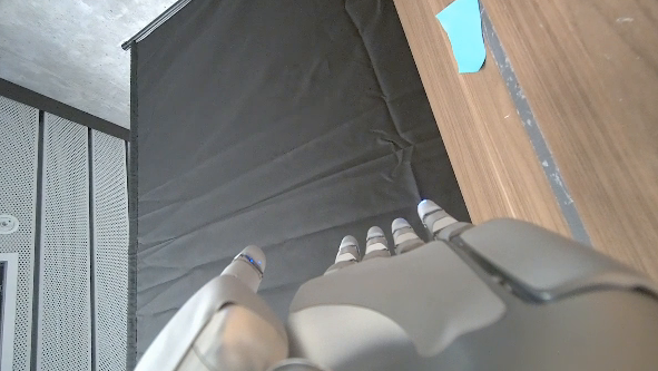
### i need the depth for point 95,65
Roughly is fine. Reply in plain English.
Looks like 110 cm.

### Which object lies further away from the lens, point 207,245 or point 113,260? Reply in plain English.
Probably point 113,260.

### How far back is point 49,20 relative to point 540,86, as seen by the camera? Roughly is fine. Reply in plain English.
Around 69 cm, I think.

### Camera-to-point 138,264 range? Roughly is fine. Reply in plain English.
It's about 65 cm away.

### What depth does the camera see point 163,40 at? Roughly is fine. Reply in plain English.
Its depth is about 87 cm.

### What's the length of the vector from point 113,260 to point 49,20? Roughly is fine. Reply in plain English.
My estimate is 98 cm.

